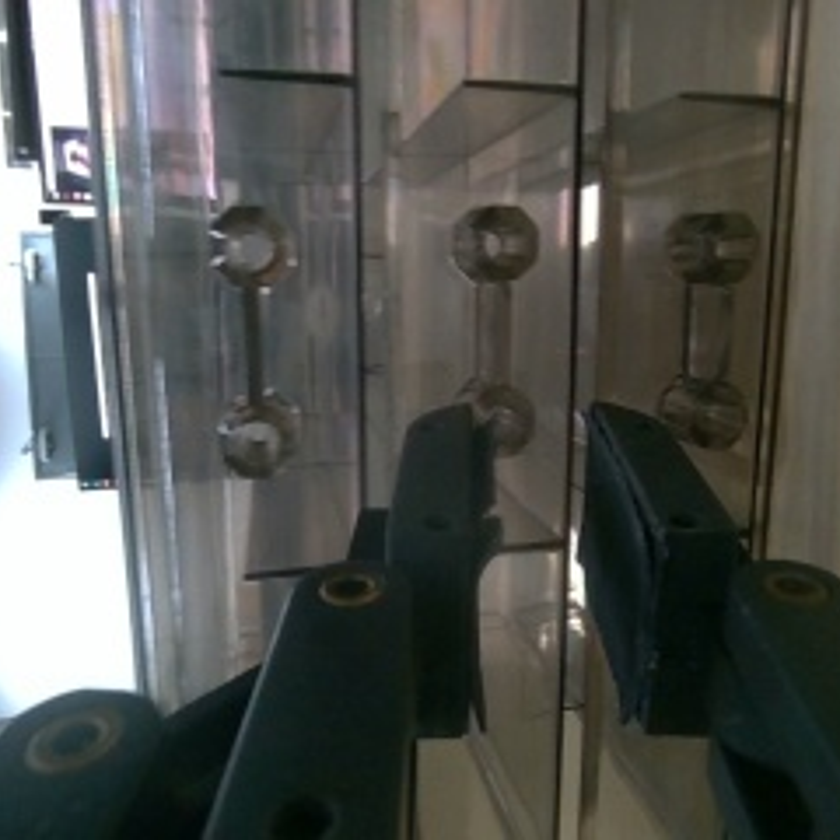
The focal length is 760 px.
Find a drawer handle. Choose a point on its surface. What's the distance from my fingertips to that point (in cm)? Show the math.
Where the fingertips would meet: at (523, 470), depth ≈ 11.4 cm
Drawer handle: at (491, 323), depth ≈ 10.1 cm
Forward = object depth − fingertip depth = 10.1 − 11.4 = -1.3 cm
Right of the fingertips ≈ -0.5 cm
Down from the fingertips ≈ -2.0 cm
Distance = √(forward² + right² + down²) = √((-1.3)² + (-0.5)² + (-2.0)²) = 2.4 cm
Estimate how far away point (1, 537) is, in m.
3.417
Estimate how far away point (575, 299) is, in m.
0.104
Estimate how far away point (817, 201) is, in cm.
12.0
